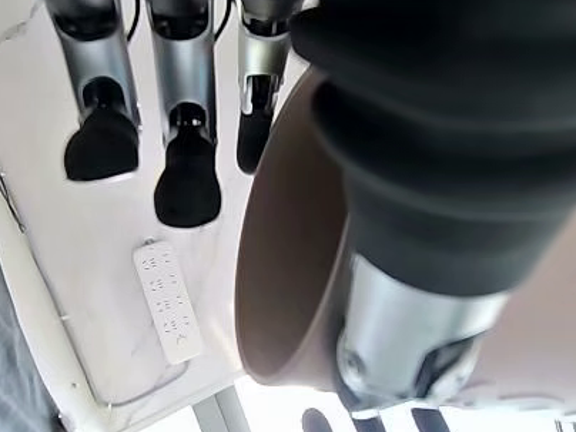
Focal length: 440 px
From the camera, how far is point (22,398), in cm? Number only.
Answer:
36.4
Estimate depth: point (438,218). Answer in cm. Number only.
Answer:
6.4
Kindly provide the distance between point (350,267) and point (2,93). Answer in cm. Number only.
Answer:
74.0
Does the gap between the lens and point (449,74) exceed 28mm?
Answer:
yes
